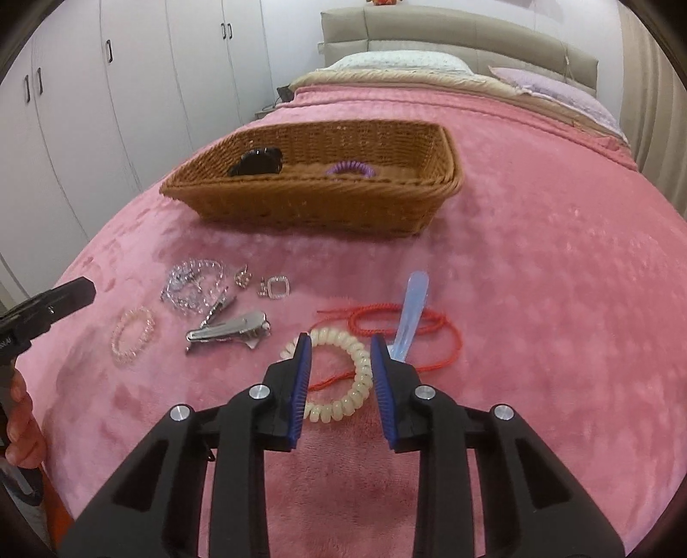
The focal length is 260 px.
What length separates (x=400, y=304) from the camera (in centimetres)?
16.8

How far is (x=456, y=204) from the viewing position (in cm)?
25.0

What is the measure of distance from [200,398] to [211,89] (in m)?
1.682

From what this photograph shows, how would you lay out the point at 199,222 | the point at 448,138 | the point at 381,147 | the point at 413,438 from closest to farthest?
the point at 413,438
the point at 448,138
the point at 199,222
the point at 381,147

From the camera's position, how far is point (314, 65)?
4.843 ft

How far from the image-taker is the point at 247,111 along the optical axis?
4.876 feet

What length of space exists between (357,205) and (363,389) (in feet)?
0.410

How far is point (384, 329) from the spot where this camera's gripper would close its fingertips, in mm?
37

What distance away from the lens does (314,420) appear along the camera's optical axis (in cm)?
12.0

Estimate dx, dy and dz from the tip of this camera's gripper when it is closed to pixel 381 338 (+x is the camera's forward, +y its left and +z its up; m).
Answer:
(-0.017, -0.016, 0.011)

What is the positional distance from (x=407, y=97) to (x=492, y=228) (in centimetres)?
83.2

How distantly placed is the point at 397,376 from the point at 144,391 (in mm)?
165

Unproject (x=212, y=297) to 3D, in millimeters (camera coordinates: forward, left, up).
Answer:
(185, 99, -14)

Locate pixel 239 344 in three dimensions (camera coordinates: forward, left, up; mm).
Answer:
(156, 65, -41)

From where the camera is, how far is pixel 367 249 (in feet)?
0.683

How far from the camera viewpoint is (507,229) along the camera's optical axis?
21.7 cm

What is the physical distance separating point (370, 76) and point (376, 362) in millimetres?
1199

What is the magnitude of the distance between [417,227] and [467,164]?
21.5 centimetres

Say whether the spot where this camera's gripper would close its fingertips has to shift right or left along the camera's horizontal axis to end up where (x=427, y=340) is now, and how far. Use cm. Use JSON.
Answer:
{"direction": "right", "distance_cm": 4.9}

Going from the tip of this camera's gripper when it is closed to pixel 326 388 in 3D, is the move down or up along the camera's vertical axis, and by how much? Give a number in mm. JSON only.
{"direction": "down", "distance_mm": 22}

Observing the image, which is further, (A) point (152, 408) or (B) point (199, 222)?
(B) point (199, 222)

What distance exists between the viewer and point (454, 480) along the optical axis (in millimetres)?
41

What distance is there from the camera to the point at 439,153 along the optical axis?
0.718 ft

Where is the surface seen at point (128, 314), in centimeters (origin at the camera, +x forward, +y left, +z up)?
(17.9, 19.2, -3.2)

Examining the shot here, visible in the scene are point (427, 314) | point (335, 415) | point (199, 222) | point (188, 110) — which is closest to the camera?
point (335, 415)

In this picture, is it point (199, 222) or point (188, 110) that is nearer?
point (199, 222)

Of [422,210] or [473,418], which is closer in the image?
[473,418]
